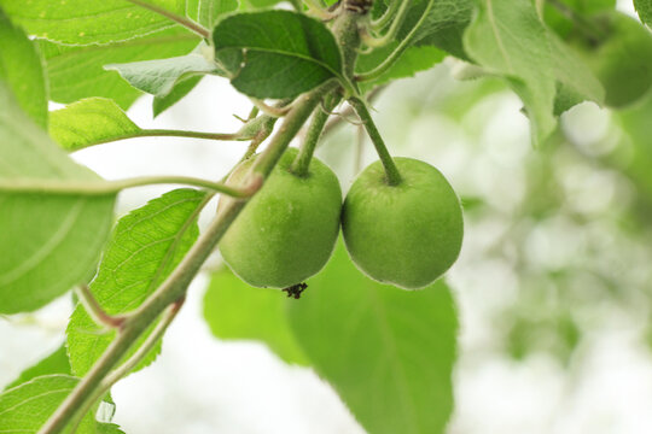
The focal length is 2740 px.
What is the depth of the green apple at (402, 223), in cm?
65.2
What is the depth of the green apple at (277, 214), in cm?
64.7
